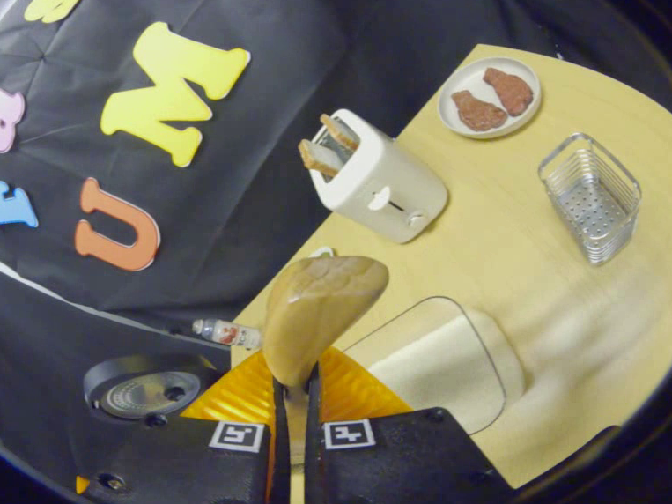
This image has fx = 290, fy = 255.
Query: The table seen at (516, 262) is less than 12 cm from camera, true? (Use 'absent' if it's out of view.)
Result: No
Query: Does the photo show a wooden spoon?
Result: Yes
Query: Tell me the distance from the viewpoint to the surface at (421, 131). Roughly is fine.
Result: Around 52 cm
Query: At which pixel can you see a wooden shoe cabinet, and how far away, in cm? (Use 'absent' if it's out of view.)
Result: absent
